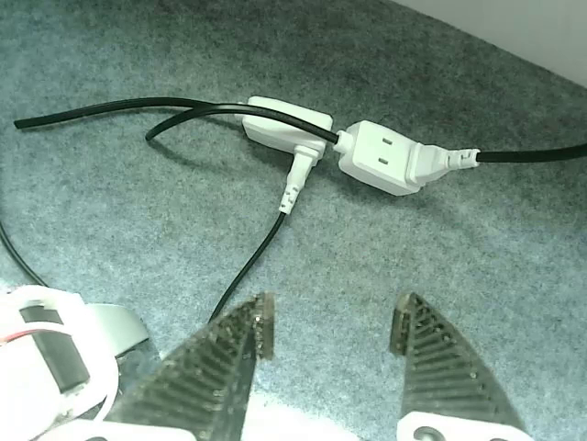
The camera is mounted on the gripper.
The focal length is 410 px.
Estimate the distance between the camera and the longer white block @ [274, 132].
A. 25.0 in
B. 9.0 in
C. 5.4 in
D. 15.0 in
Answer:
B
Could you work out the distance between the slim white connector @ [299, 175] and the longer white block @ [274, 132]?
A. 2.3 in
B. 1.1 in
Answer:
B
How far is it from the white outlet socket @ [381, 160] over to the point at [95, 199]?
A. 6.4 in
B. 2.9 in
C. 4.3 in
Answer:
A
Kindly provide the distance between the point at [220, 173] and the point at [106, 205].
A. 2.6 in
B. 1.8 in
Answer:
A
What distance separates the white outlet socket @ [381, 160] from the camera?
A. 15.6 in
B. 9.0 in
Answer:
B
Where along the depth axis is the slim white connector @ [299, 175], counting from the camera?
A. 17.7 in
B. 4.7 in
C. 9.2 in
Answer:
C
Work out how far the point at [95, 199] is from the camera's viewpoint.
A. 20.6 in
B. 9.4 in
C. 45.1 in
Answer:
B
